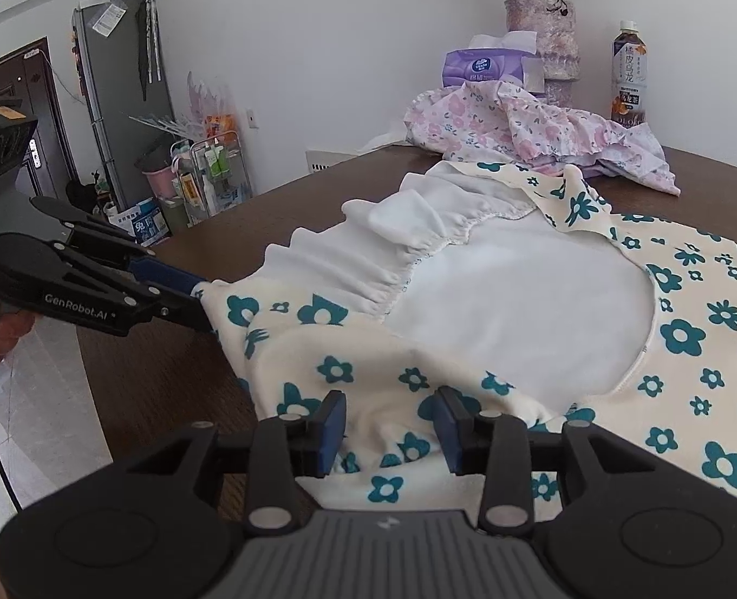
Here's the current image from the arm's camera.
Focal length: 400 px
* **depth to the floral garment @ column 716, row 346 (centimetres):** 16.1
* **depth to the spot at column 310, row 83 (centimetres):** 120.3
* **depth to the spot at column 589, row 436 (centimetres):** 7.6
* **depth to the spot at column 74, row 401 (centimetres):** 138.0
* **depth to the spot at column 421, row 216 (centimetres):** 29.1
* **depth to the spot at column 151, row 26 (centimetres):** 197.9
